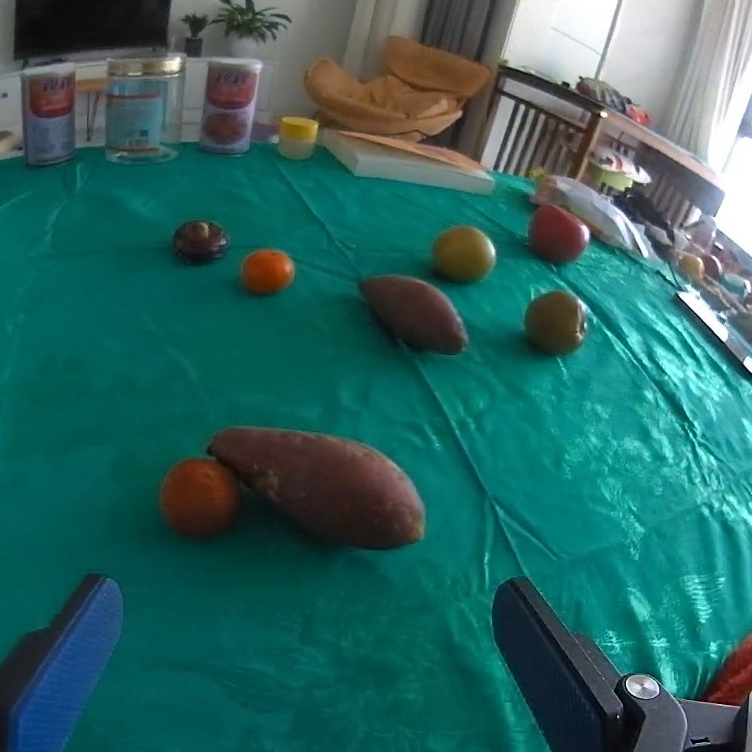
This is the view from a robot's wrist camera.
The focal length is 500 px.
The orange appears at a camera distance of 19 cm.
A grasp on the orange requires a jaw opening of about 3 cm.
In the comparison between the sweet potato and the green tablecloth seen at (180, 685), the closer to the camera is the green tablecloth.
